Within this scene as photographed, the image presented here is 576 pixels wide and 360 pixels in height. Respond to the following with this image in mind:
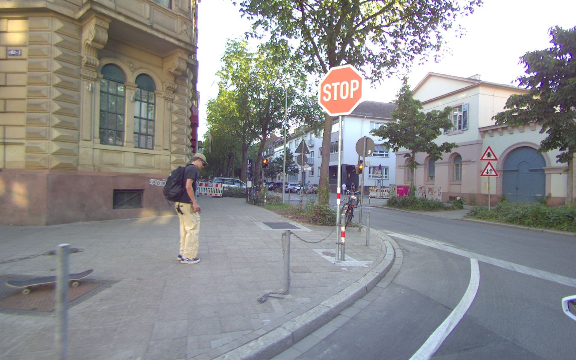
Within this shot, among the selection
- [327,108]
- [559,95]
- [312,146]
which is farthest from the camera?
[312,146]

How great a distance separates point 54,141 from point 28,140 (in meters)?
0.53

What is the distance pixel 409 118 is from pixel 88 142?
17.6m

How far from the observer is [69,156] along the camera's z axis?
750 centimetres

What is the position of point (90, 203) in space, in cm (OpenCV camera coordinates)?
(-535, 54, 790)

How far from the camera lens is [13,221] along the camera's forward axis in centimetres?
697

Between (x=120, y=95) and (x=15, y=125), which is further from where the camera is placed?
(x=120, y=95)

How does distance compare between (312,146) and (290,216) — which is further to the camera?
(312,146)

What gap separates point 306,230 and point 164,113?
5.88 meters

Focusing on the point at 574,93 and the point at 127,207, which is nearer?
the point at 127,207

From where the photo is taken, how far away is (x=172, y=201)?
4.51 meters

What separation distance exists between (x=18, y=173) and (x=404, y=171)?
93.2 ft

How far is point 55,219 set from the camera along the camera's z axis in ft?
24.0

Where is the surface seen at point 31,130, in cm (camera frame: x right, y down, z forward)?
(-624, -120, 714)

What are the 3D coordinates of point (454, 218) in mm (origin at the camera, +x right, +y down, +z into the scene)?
(7301, 1536, 13103)

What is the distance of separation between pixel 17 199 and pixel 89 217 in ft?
5.13

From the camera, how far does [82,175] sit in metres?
7.76

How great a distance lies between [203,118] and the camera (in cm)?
5002

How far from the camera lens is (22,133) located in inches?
286

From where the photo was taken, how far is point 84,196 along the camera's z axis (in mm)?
7802

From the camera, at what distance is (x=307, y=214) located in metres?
9.96

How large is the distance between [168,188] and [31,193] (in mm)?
5250

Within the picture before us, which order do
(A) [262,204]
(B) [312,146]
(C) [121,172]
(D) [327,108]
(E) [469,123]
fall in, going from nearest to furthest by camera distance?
(D) [327,108], (C) [121,172], (A) [262,204], (E) [469,123], (B) [312,146]
